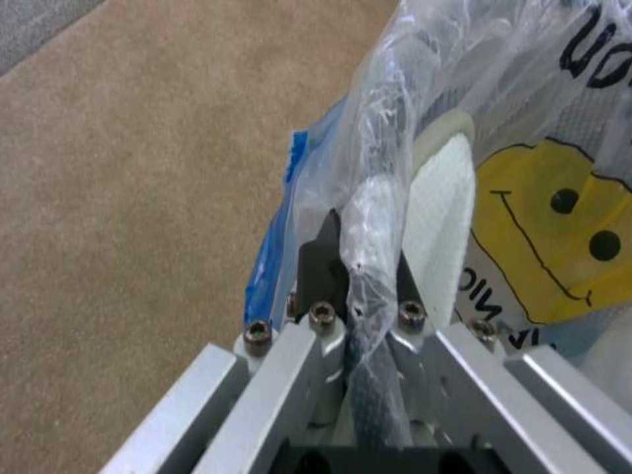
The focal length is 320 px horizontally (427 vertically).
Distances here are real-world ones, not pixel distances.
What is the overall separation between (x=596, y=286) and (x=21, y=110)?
616 millimetres

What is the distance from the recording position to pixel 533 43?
0.14 meters

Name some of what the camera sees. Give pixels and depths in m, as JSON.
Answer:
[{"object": "printed plastic bag", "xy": [526, 217], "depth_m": 0.200}]

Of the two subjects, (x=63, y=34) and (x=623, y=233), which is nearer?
(x=623, y=233)

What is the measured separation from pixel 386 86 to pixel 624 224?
15.7cm

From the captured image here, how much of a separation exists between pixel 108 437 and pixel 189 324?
0.364 ft

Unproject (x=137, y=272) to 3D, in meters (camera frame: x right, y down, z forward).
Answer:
(-0.211, 0.029, 0.383)

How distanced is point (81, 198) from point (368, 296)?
0.43 m

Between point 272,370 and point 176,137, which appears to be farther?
point 176,137

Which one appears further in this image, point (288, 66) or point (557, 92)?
point (288, 66)

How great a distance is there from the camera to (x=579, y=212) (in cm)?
18.5

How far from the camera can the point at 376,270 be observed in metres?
0.10

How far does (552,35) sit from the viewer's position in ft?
0.47

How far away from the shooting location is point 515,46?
0.14 metres

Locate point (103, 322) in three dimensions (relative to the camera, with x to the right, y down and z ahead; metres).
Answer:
(-0.231, 0.067, 0.349)

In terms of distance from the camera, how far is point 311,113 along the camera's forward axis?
59.8 centimetres

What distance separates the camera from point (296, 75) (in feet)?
2.07

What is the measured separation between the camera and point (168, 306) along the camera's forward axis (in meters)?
0.38
